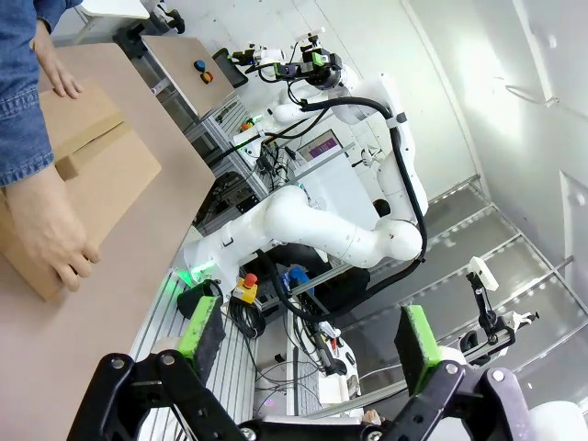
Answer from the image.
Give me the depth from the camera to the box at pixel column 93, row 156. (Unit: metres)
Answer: 0.467m.
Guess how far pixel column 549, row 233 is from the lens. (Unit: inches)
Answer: 90.4in.
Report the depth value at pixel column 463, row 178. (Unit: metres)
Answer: 3.376m.
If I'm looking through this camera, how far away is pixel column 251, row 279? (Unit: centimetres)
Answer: 107.7cm.
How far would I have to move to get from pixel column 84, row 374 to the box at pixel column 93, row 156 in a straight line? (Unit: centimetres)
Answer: 33.8cm.
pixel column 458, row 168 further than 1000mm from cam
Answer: Yep.
